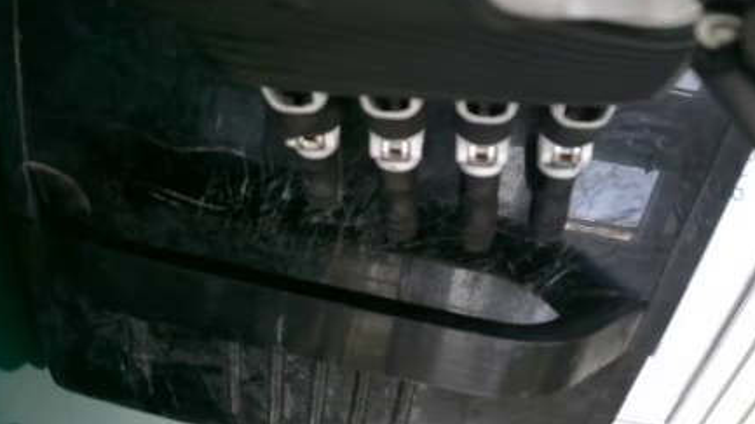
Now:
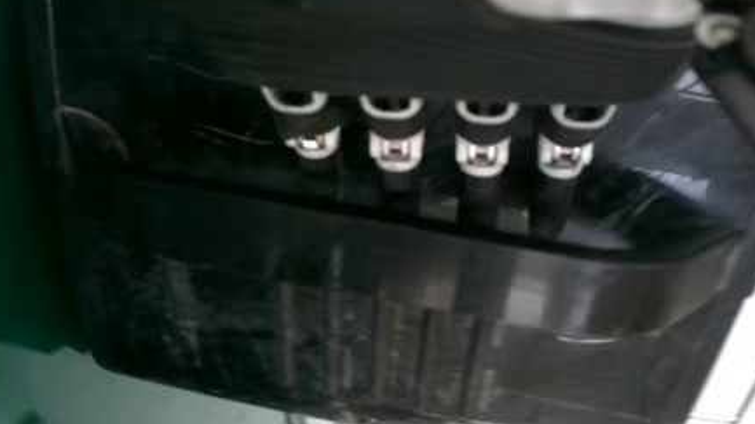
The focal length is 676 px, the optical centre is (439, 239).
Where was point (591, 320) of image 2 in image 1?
[507, 384]
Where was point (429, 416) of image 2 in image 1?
out of view
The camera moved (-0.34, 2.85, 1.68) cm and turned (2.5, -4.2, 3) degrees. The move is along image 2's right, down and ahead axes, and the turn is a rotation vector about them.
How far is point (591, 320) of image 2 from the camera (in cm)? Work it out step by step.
In image 1: (507, 384)
Lens distortion: small
Corrected for the turn = (507, 384) rotated by (-2.5, 4.2, -3) degrees = (567, 412)
Parallax in y = 412 - 320 = 92 px
Pixels from centre = 412 - 239 = 173 px
Depth = (focal length * move down - pixels from centre * move ahead) / parallax = (676 * 2.85 - 173 * 1.68) / 92 = (1926.6 - 290.64) / 92 = 1635.96 / 92 = 17.8 cm
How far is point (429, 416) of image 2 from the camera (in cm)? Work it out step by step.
In image 1: out of view, so can't triangulate
Depth: about 22.5 cm
